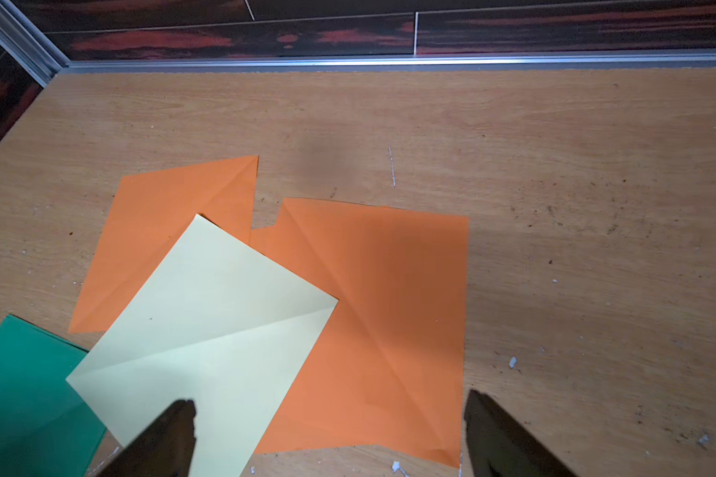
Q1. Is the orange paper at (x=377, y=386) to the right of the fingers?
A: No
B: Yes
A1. B

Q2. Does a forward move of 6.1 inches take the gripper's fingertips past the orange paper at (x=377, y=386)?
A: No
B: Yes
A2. B

